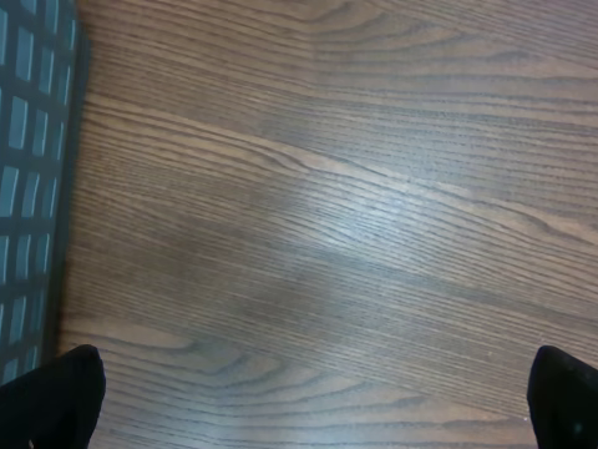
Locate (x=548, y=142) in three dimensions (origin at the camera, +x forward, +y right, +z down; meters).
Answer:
(0.314, 0.198, -0.065)

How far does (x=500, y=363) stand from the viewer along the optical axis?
0.312 m

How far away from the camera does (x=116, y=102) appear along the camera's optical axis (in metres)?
0.310

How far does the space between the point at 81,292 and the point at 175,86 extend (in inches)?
6.77

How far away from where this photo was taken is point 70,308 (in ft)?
1.015

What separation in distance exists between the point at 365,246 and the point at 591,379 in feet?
0.785

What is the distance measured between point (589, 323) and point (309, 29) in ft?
1.052

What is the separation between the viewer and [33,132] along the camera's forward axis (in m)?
0.231

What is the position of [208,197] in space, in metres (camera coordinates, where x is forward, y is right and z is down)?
(0.311, -0.069, -0.020)

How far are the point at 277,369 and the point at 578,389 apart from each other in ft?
0.858

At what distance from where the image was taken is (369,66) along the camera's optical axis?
0.313m

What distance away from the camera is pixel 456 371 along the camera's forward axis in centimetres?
31.2

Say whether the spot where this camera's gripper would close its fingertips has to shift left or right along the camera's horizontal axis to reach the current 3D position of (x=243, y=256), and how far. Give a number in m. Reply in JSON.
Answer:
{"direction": "left", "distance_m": 0.044}

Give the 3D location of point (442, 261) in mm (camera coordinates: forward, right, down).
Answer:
(312, 112, 29)

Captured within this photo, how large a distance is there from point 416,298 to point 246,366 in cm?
14.1

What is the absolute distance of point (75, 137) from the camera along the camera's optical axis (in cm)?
30.3

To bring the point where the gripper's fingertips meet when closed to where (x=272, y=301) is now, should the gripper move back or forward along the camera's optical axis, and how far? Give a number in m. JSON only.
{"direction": "forward", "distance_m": 0.216}

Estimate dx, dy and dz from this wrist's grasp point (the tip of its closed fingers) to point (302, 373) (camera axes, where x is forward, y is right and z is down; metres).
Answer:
(0.215, 0.001, 0.080)

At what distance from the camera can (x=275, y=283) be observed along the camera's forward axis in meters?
0.311

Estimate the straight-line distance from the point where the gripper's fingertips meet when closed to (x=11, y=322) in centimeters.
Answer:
21.6

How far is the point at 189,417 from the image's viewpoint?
0.310m

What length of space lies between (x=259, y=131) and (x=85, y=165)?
135 millimetres
